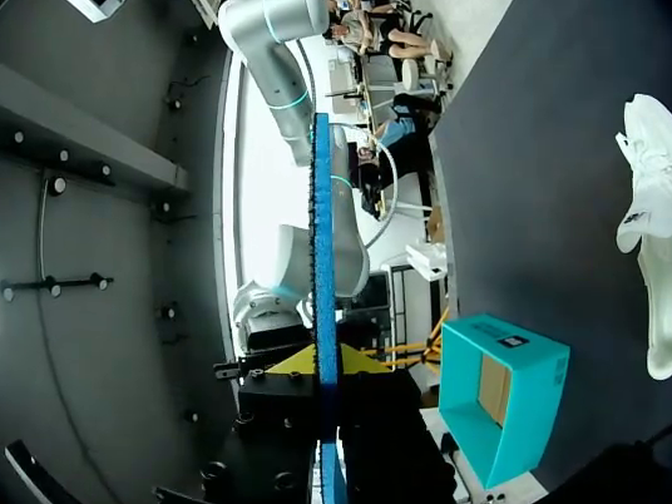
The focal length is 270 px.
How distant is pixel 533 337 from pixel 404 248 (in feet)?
9.077

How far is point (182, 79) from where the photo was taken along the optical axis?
277.2 cm

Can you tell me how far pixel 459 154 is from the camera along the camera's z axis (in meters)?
0.730

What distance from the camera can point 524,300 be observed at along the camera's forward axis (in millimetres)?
469

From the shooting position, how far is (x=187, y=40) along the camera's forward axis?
262.6 cm

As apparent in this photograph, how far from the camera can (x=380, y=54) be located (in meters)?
2.478

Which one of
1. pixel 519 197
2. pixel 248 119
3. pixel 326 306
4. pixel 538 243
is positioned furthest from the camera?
pixel 248 119

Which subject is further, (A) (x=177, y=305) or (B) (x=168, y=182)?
(A) (x=177, y=305)

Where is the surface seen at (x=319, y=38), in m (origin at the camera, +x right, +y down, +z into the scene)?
(-0.249, -3.418, 3.222)

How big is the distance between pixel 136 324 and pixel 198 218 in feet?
4.825

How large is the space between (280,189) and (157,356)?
2.522 metres

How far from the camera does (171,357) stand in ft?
8.443

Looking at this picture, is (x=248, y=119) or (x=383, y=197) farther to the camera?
(x=248, y=119)

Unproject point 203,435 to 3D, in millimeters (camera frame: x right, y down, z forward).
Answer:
(-1867, 2656, 2770)

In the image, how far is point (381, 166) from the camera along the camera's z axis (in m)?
1.927

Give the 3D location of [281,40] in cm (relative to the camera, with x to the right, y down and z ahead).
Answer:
(-8.9, -35.1, 33.0)

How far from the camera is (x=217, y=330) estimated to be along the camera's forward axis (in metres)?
2.887

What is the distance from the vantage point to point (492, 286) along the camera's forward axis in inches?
24.48

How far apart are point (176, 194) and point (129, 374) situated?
218.0 cm

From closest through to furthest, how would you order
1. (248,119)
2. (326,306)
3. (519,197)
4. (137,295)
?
(326,306)
(519,197)
(137,295)
(248,119)

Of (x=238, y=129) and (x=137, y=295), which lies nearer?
(x=137, y=295)

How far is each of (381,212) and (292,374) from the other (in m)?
2.682

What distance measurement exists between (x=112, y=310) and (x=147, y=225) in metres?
1.077
